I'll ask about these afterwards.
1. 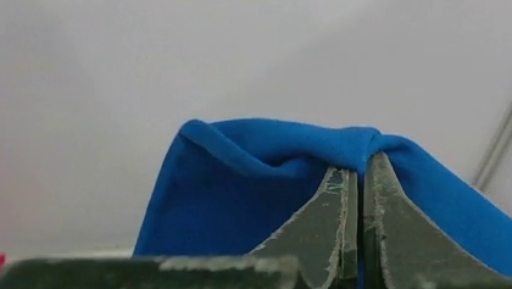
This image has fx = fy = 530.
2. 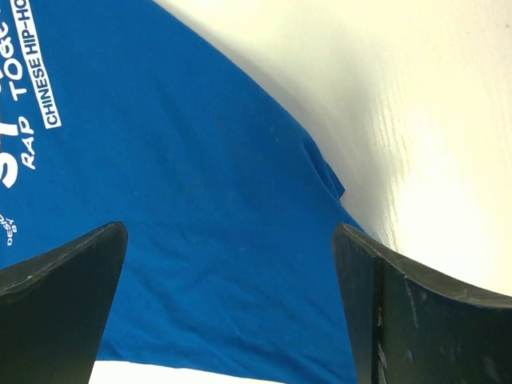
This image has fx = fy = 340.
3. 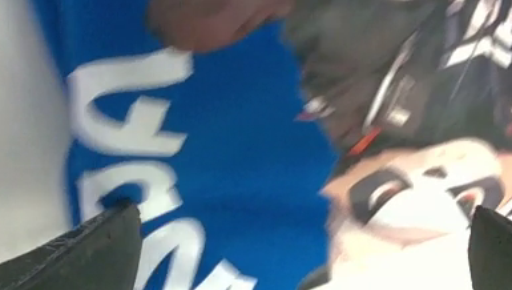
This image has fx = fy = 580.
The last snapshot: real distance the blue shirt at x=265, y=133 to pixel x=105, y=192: 4.3 centimeters.
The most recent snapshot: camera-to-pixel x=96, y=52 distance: 13.0 centimeters.
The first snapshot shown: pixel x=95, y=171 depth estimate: 86.0 centimeters.
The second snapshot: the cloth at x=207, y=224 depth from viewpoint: 22.8 centimeters.
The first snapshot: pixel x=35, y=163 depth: 82.4 centimeters.
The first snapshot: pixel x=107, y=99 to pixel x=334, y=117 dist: 37.0 centimeters.
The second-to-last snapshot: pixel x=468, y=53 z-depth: 17.6 centimeters.
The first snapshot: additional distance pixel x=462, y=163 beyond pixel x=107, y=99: 31.6 centimeters.
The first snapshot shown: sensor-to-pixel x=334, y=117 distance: 92.8 centimeters.
